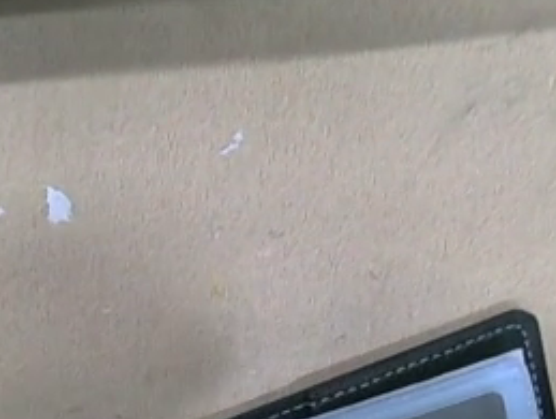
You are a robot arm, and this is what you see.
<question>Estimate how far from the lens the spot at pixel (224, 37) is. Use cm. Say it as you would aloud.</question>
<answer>seventeen centimetres</answer>
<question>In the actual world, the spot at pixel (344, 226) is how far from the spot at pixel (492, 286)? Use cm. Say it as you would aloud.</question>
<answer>four centimetres</answer>
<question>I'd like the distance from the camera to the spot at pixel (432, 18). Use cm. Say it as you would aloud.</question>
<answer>eighteen centimetres</answer>
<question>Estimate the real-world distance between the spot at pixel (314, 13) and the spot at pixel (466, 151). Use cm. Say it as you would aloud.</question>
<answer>five centimetres</answer>
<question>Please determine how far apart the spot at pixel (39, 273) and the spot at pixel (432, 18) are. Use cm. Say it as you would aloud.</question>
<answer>ten centimetres</answer>
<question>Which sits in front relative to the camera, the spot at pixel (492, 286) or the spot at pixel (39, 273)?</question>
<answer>the spot at pixel (39, 273)</answer>
